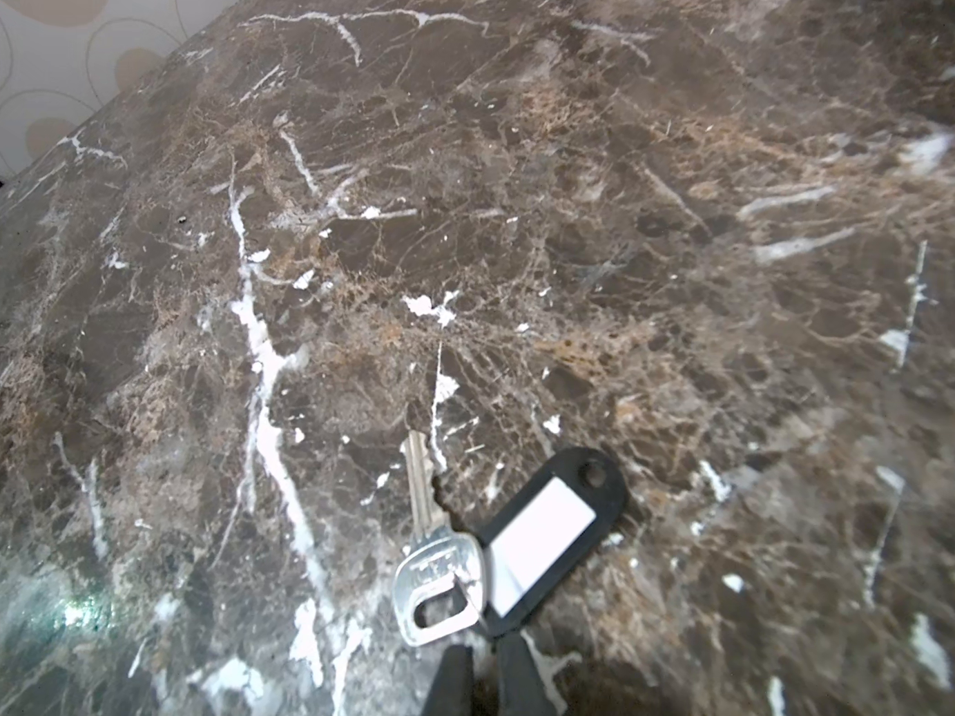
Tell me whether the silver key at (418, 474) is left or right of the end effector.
left
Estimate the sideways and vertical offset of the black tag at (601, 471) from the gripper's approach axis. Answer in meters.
0.027 meters to the right / 0.025 meters up
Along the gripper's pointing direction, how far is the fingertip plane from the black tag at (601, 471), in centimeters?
3.0 centimeters
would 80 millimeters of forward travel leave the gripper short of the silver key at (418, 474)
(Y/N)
N
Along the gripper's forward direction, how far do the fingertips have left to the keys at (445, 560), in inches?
0.8 inches
